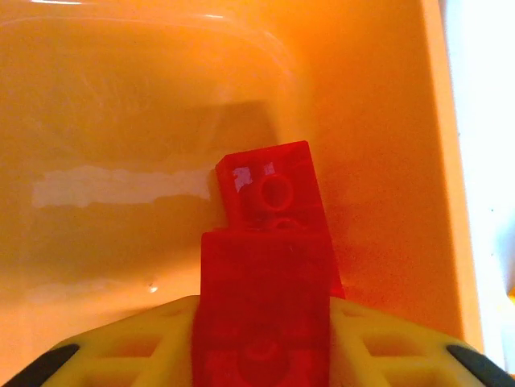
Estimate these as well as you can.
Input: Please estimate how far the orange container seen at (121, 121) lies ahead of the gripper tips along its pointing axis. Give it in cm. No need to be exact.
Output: 5 cm
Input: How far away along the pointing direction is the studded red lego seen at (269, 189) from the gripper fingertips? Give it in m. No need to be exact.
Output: 0.03 m
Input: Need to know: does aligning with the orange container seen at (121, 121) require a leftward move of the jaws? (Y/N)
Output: Y
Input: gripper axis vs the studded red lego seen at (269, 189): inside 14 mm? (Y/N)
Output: N
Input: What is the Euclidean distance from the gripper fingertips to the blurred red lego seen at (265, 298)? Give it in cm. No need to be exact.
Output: 2 cm
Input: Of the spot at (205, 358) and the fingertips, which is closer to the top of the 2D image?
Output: the fingertips
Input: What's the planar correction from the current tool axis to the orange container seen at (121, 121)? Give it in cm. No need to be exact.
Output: left by 5 cm, up by 4 cm
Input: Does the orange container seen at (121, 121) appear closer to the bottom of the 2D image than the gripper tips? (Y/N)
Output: N
